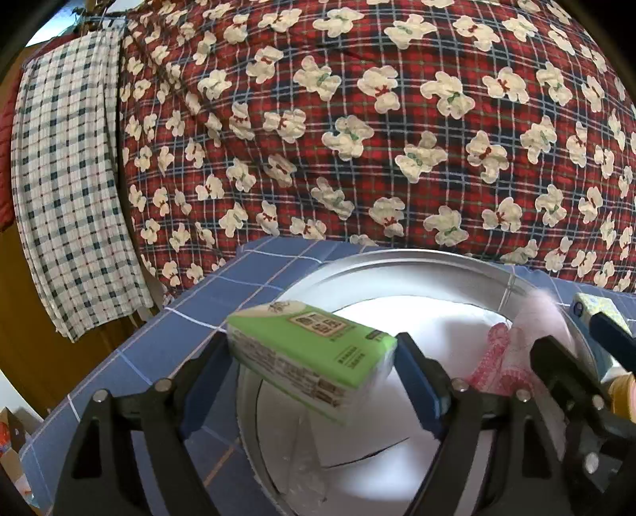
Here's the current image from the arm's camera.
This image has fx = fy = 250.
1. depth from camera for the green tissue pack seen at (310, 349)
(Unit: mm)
That's 84 millimetres.
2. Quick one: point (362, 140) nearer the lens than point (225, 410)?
No.
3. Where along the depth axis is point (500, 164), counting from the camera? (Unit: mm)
243 millimetres.
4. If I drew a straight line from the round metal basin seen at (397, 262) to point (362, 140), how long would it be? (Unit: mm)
Approximately 192 millimetres.
